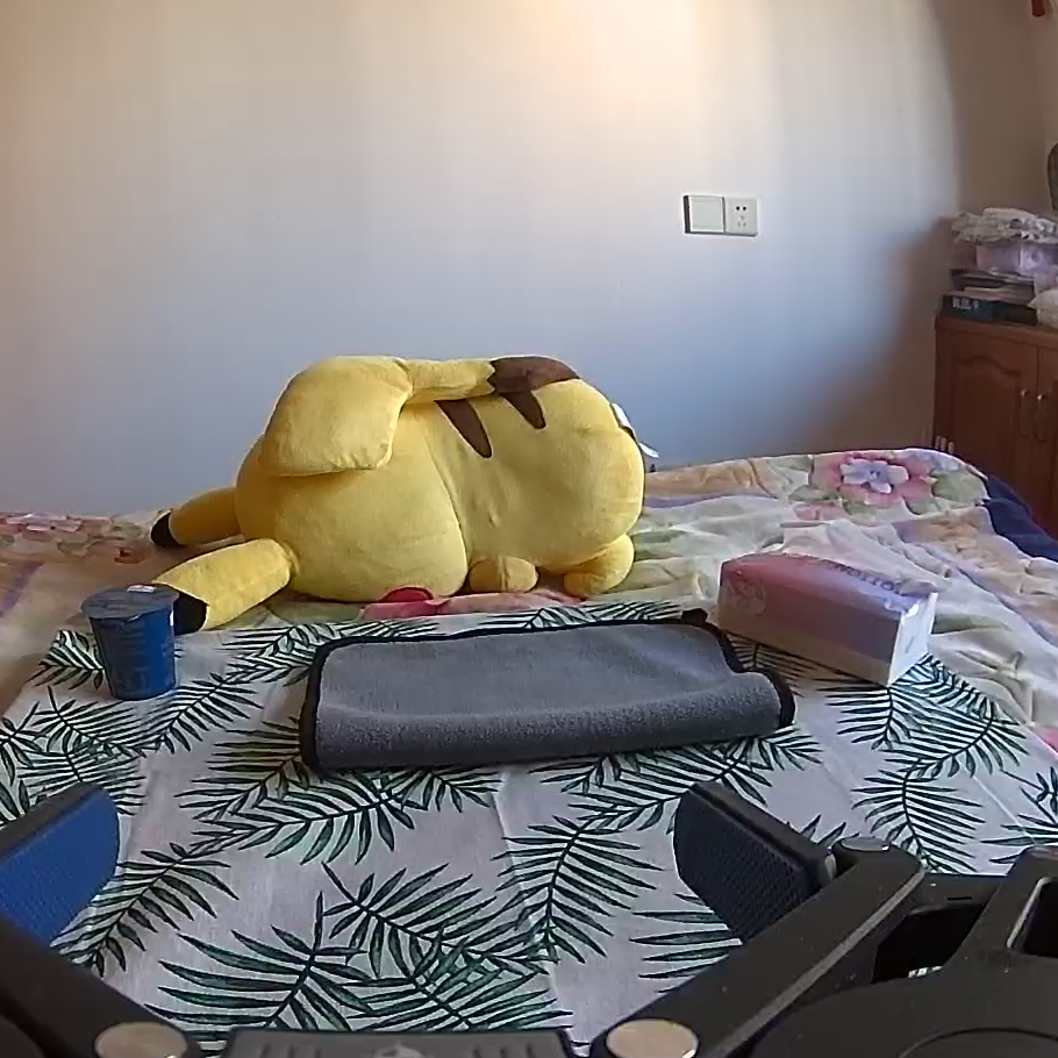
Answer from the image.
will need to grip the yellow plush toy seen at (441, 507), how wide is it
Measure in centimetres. About 21.5 centimetres.
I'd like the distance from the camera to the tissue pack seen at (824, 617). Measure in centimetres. 56.7 centimetres, roughly.
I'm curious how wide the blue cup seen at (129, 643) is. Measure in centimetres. 5.7 centimetres
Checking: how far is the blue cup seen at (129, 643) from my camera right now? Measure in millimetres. 565 millimetres or so.
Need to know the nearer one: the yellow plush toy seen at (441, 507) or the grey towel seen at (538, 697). Closer: the grey towel
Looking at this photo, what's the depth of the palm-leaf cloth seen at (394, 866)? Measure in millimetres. 399 millimetres from the camera.
